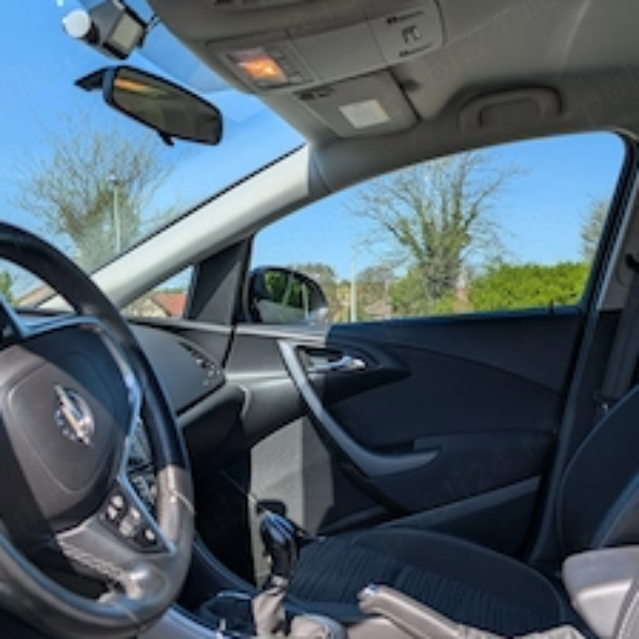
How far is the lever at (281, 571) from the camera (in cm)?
100.0
